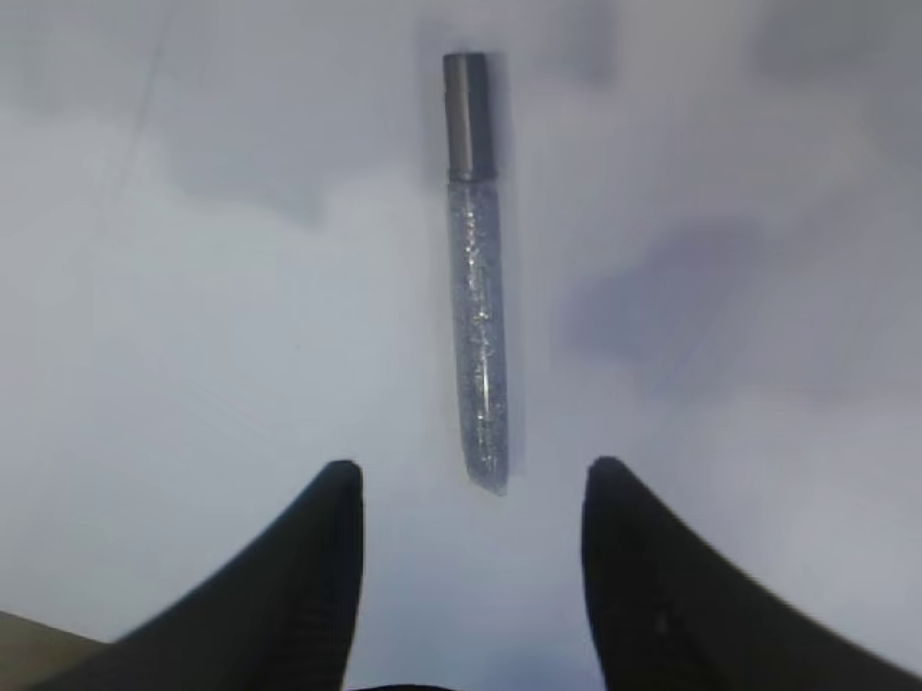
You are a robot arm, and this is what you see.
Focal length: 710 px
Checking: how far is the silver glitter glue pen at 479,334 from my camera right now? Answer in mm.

206mm, roughly.

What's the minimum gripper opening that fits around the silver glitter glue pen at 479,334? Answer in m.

I'd say 0.014m.

